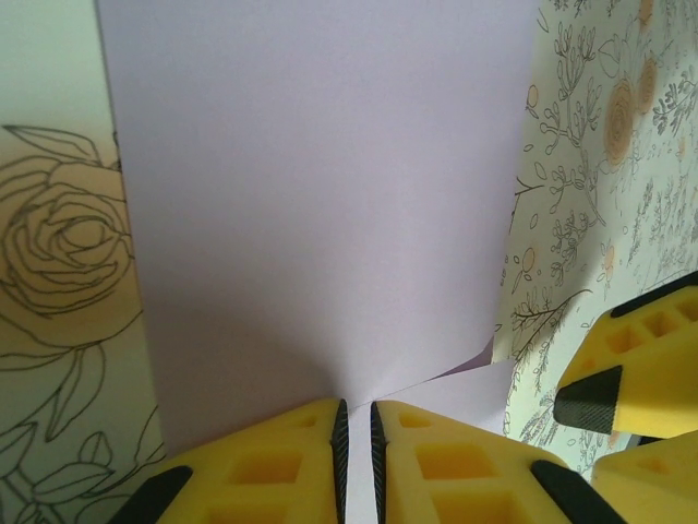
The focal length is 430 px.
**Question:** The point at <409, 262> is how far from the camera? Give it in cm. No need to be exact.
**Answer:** It's about 10 centimetres away.

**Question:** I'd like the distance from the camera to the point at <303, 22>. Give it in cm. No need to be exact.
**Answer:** 7 centimetres from the camera.

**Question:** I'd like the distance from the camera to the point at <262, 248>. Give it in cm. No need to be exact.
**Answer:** That's 8 centimetres.

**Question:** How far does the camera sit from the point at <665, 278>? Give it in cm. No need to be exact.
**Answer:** The depth is 32 centimetres.

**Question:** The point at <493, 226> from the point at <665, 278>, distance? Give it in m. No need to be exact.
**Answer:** My estimate is 0.27 metres.

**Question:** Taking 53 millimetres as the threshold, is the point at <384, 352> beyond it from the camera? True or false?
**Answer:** True.

